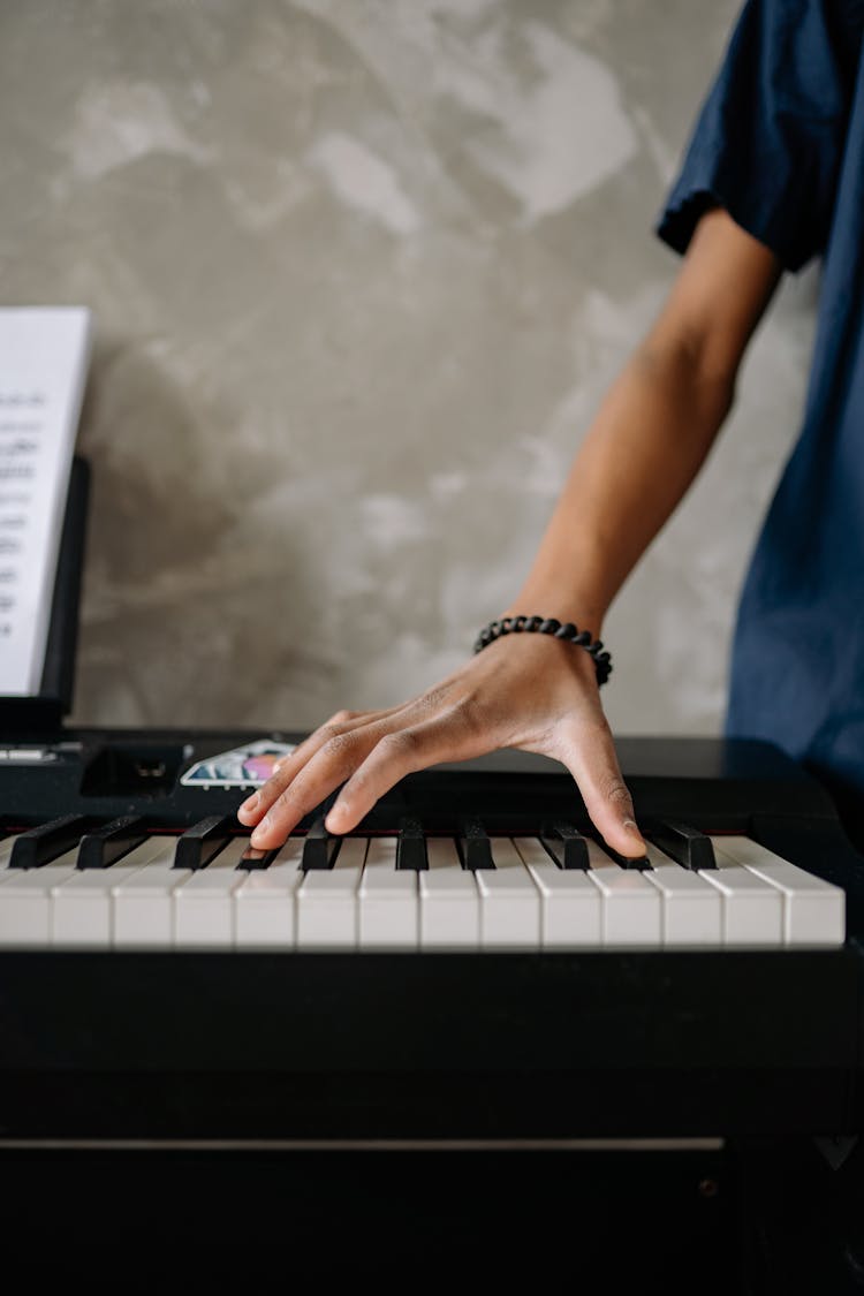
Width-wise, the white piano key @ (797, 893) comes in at 0.9 inches.
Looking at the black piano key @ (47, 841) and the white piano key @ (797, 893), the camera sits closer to the white piano key.
